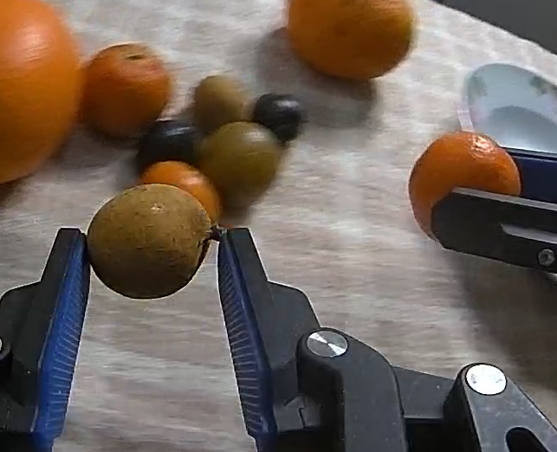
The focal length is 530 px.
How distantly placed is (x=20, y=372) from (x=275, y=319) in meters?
0.04

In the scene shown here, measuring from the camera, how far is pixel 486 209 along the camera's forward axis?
0.14m

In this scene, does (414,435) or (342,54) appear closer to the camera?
(414,435)

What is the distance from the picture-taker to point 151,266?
0.11m

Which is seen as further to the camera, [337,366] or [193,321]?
[193,321]

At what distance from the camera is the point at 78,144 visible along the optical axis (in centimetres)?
19.4

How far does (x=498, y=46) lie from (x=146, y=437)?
1.280 ft

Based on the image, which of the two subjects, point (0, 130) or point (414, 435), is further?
point (0, 130)

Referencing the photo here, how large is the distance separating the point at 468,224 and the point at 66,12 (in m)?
0.21

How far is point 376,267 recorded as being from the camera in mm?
218

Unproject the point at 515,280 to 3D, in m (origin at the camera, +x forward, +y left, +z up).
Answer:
(0.245, -0.118, -0.032)

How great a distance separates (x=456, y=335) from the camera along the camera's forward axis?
8.43 inches

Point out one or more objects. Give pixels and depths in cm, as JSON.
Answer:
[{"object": "small brown round fruit", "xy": [151, 242], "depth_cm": 10.9}]

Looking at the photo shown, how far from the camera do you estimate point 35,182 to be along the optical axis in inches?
6.97

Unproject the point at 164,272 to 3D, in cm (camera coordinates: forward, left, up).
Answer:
(11.1, 2.4, -1.0)

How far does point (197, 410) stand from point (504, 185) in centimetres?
11.5

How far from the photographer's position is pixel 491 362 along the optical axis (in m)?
0.21

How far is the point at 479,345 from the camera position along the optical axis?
21.5cm
